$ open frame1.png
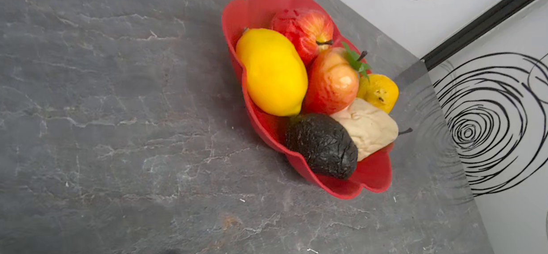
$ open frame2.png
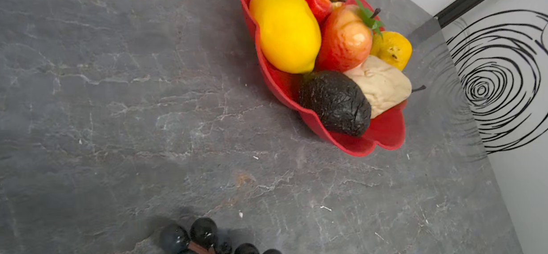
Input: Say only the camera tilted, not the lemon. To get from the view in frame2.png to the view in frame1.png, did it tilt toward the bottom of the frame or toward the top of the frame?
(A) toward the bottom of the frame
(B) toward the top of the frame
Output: B
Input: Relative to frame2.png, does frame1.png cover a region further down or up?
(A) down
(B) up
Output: B
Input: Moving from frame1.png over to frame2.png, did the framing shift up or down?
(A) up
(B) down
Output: B
